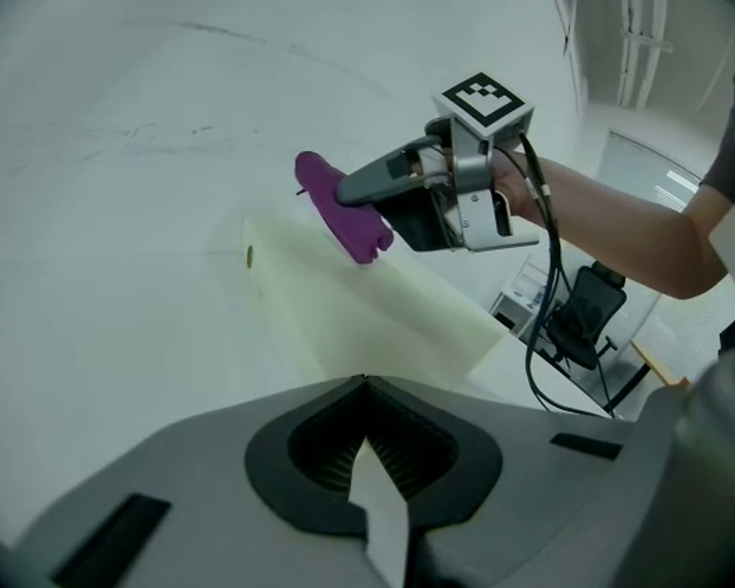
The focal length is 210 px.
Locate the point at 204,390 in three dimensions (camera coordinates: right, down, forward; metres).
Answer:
(-0.129, 0.079, 0.135)

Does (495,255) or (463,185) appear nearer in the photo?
(463,185)

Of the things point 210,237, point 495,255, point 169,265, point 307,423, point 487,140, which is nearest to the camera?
point 307,423

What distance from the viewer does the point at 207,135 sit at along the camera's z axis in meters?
0.183

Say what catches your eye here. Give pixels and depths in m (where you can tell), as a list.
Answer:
- sheet [365, 309]
- cloth [344, 211]: 0.193 m

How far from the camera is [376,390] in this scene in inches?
3.78

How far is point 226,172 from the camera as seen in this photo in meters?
0.227

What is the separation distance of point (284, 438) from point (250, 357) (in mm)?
144

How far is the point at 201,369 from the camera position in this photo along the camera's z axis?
14.7 centimetres

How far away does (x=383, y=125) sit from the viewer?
1.022 ft

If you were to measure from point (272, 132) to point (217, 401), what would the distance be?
324 millimetres

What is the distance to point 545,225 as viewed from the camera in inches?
5.40

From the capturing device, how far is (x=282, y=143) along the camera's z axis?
24.6 centimetres

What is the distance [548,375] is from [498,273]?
1359 mm

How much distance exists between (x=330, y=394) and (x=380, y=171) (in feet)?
0.567

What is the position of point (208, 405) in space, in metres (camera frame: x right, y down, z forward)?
(-0.120, 0.087, 0.128)

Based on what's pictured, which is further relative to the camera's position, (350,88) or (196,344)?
(350,88)

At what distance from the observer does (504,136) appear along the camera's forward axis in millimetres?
136
